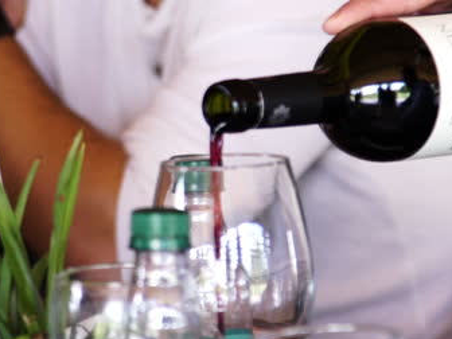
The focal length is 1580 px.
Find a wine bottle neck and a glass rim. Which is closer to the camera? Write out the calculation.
Wine bottle neck: at (264, 102), depth ≈ 90.9 cm
Glass rim: at (331, 330), depth ≈ 70.5 cm
Comparison: 70.5 < 90.9
Closer to the camera: glass rim
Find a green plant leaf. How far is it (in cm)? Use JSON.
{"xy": [6, 228], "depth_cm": 91.7}
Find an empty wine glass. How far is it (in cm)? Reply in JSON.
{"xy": [242, 238], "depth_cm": 85.9}
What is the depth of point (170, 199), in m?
0.877
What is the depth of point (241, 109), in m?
0.902
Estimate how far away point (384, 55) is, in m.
1.048
